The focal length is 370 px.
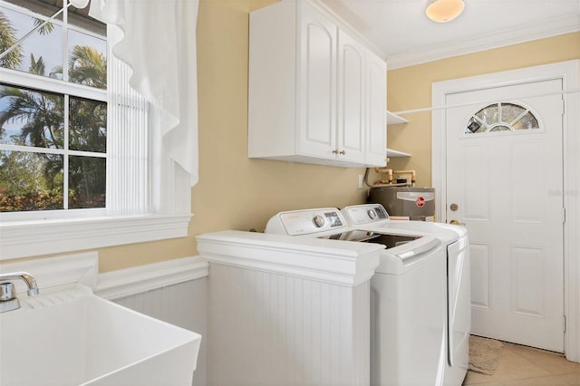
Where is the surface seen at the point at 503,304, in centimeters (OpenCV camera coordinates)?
(173, 91, 298)

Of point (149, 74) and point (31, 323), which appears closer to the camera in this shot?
point (31, 323)

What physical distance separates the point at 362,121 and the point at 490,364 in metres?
1.92

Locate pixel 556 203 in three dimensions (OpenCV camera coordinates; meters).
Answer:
(2.01, 0.08, 2.77)

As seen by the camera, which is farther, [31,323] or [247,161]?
[247,161]

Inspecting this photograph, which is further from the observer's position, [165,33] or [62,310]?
[165,33]

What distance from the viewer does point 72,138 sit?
1.36 m

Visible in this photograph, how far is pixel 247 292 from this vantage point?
4.91ft

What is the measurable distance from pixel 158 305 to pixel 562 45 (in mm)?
3263

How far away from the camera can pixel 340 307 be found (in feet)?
4.10

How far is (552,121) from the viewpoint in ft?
9.18

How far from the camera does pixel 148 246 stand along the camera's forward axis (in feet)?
4.84

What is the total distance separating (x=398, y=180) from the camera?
321 cm

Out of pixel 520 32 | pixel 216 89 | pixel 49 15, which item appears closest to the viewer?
pixel 49 15

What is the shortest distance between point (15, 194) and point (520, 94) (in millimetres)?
3320

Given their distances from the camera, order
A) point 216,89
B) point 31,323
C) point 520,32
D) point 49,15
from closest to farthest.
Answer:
1. point 31,323
2. point 49,15
3. point 216,89
4. point 520,32

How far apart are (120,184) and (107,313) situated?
534mm

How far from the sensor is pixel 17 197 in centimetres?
123

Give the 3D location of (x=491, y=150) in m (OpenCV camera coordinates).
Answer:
(1.67, -0.35, 3.04)

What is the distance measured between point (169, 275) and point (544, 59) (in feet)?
10.1

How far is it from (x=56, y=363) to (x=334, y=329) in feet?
2.73

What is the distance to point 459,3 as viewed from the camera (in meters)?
2.32

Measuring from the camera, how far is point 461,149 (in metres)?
3.17
